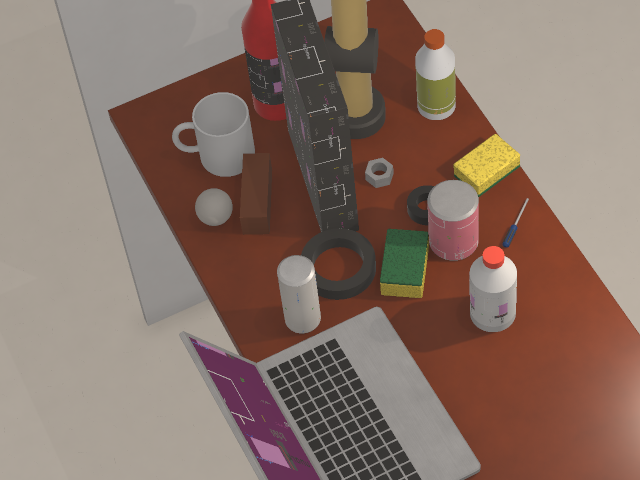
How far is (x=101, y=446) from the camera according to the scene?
11.656 feet

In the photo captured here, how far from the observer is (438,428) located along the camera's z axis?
257.1 cm

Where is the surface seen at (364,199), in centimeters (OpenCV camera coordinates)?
(6.8, -6.2, 281.7)

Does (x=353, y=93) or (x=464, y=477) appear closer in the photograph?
(x=464, y=477)

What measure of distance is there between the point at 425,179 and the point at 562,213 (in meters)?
1.012

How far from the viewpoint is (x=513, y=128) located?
3.916 meters

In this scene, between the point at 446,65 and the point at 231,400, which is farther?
the point at 446,65

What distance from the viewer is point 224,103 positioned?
2.843m

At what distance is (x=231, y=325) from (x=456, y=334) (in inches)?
12.98

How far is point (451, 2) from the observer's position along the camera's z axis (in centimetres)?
412.8

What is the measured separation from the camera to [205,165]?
112.67 inches

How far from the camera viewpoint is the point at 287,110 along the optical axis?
282.3 cm

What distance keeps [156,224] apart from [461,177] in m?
0.836

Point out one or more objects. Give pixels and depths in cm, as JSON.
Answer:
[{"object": "sponge", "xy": [487, 164], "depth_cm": 279.8}, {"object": "bottle", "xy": [435, 77], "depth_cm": 280.6}]

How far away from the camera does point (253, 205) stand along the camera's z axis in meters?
2.770

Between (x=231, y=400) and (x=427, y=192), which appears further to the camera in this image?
(x=427, y=192)

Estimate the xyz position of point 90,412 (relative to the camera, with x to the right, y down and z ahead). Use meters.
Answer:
(-0.448, 0.337, 3.597)

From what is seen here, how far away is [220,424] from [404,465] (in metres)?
1.067
